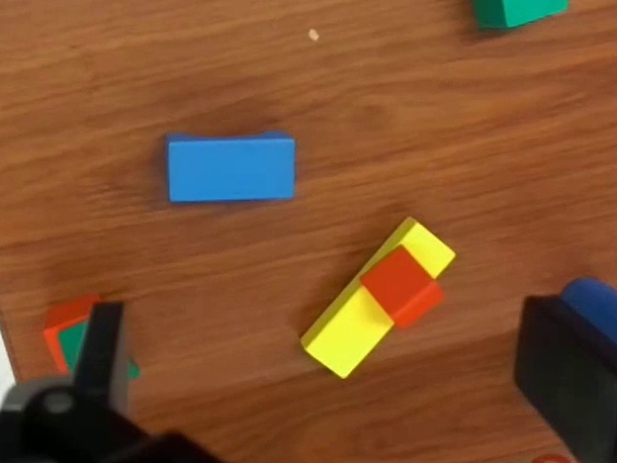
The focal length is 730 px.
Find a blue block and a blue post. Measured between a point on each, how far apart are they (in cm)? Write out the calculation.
Blue block: at (230, 169), depth ≈ 36.3 cm
Blue post: at (613, 314), depth ≈ 36.6 cm
Offset in the image plane ≈ 20.6 cm
Depth offset = 36.6 − 36.3 = 0.3 cm
Total distance = √(offset in the image plane² + depth offset²) = √(20.6² + 0.3²) = 20.6 cm
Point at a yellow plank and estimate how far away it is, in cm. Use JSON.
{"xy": [346, 338], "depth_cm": 39.9}
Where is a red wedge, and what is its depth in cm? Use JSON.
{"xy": [399, 284], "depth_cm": 37.8}
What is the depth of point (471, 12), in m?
0.372
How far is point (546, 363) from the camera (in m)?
0.148
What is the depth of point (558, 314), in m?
0.145
